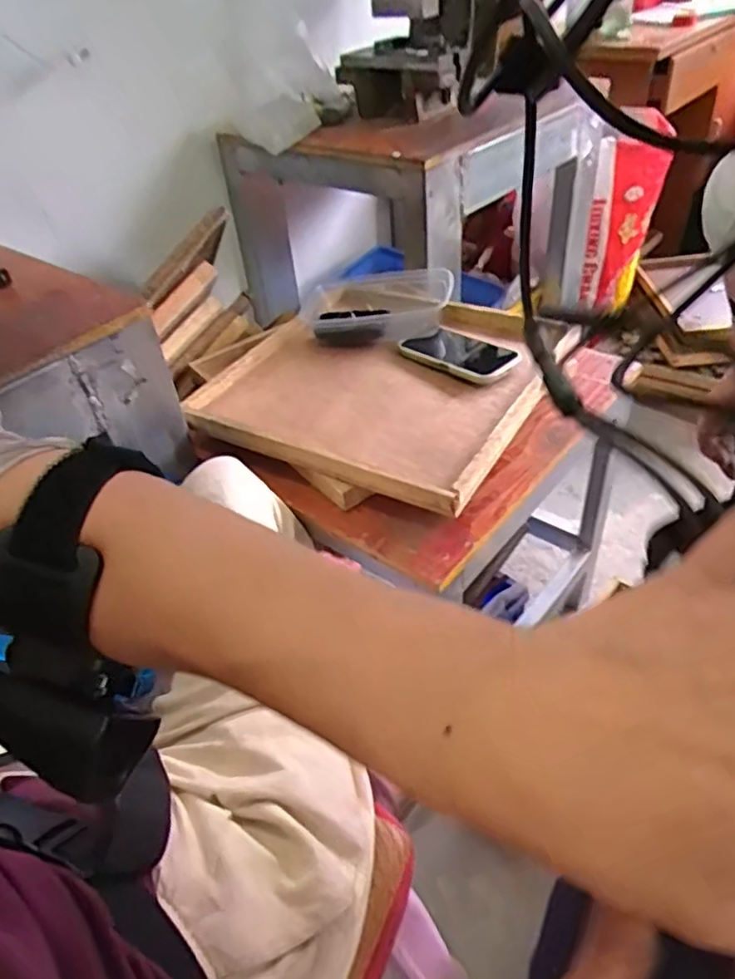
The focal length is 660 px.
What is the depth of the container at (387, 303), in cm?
98.3
